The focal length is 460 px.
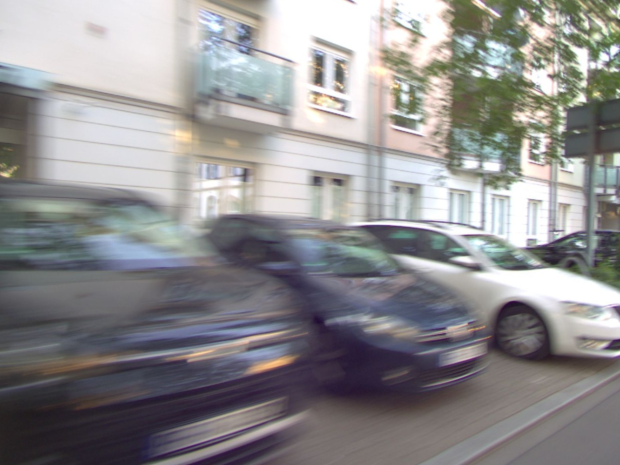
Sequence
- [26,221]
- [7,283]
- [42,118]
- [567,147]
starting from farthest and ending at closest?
[567,147]
[42,118]
[26,221]
[7,283]

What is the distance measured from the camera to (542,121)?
39.0 ft

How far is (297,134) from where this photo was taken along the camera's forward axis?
1054cm

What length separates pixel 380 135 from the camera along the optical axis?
41.0ft

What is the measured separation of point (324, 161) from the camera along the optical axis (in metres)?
11.2

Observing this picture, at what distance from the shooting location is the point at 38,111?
283 inches

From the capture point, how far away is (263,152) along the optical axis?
10.0 metres

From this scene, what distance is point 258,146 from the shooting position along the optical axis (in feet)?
32.6

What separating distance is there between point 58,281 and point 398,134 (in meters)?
11.7

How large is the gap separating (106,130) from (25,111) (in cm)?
152

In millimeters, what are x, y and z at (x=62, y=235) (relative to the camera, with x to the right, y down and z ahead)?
(-2547, 27, 4717)

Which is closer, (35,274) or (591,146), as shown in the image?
(35,274)

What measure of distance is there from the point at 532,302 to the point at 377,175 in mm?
7463

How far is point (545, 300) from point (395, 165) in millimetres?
8128

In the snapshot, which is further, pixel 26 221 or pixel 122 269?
pixel 26 221

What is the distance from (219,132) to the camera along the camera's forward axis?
367 inches

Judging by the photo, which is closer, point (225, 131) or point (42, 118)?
point (42, 118)

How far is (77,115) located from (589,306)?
7836 millimetres

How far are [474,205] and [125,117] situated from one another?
11654mm

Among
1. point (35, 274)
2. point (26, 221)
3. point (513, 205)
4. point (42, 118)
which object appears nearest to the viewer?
point (35, 274)

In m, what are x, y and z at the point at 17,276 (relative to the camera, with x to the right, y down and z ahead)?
(-1.47, 0.21, 2.31)

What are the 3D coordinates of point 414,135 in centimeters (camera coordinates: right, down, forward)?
(305, -272, 1350)

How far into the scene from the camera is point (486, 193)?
1591cm
